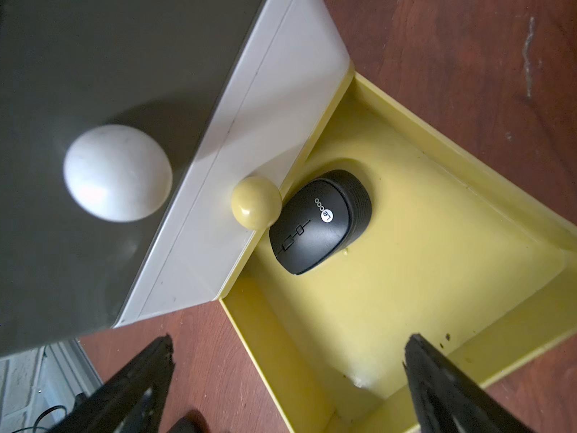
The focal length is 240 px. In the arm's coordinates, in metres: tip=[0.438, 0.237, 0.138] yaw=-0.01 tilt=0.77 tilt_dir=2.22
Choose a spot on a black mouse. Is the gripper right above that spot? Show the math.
Black mouse: pixel (324, 218)
Where the gripper would land: (367, 295)
Error right in the picture ≈ -0.024 m
Error up in the picture ≈ 0.058 m
Picture right, in the arm's axes = (cos(yaw), sin(yaw)) = (cos(-0.01), sin(-0.01)) = (1.000, -0.010)
Picture up, in the arm's axes = (-sin(yaw), cos(yaw)) = (0.010, 1.000)
Move = error right × picture right + error up × picture up = -0.024 × (1.000, -0.010) + 0.058 × (0.010, 1.000) = (-0.023, 0.058) m
New position = tip + move = (0.438, 0.237) + (-0.023, 0.058) = (0.415, 0.295) m
Distance to move = √((-0.023)² + 0.058²) = 0.062 m
Lined up (within 0.02 m)? 0.062 ≥ 0.02, so no
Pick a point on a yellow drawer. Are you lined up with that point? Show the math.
Yellow drawer: pixel (466, 266)
Where the gripper would land: (367, 295)
Error right in the picture ≈ 0.068 m
Error up in the picture ≈ 0.026 m
Picture right, in the arm's axes = (cos(yaw), sin(yaw)) = (cos(-0.01), sin(-0.01)) = (1.000, -0.010)
Picture up, in the arm's axes = (-sin(yaw), cos(yaw)) = (0.010, 1.000)
Move = error right × picture right + error up × picture up = 0.068 × (1.000, -0.010) + 0.026 × (0.010, 1.000) = (0.068, 0.025) m
New position = tip + move = (0.438, 0.237) + (0.068, 0.025) = (0.506, 0.262) m
Distance to move = √(0.068² + 0.025²) = 0.072 m
Lined up (within 0.02 m)? 0.072 ≥ 0.02, so no
